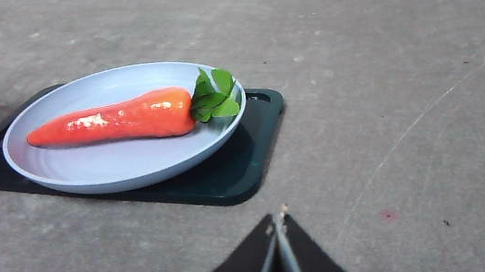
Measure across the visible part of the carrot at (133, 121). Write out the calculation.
Real size ~ 14.9 cm
Edge pixels: (60, 145), (232, 89)
Size in the image = sqrt((232 - 60)**2 + (145 - 89)**2) = 181 px
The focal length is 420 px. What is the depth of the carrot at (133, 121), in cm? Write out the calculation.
Distance from the camera = focal length * real size / size in the image = 420 * 14.9 / 181 = 34.6 cm
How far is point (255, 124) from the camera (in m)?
0.375
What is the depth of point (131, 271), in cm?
26.2
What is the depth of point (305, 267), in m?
0.093
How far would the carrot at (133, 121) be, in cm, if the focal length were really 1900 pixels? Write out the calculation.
Distance from the camera = focal length * real size / size in the image = 1900 * 14.9 / 181 = 156.4 cm
